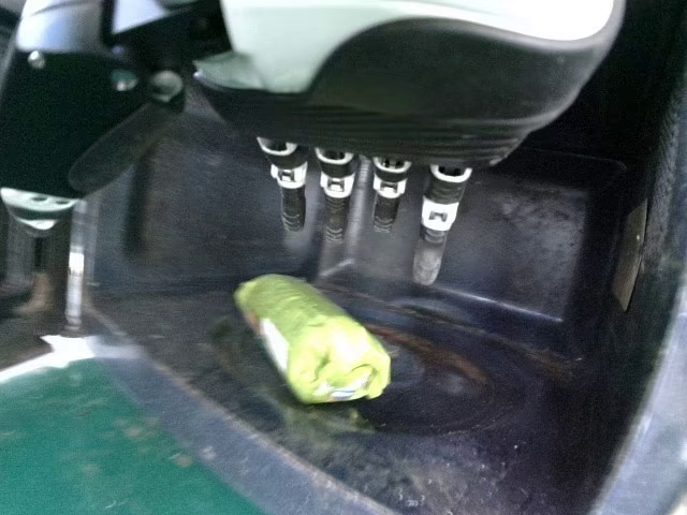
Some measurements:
For point (538, 241) versus point (411, 208), closer to the camera is point (538, 241).
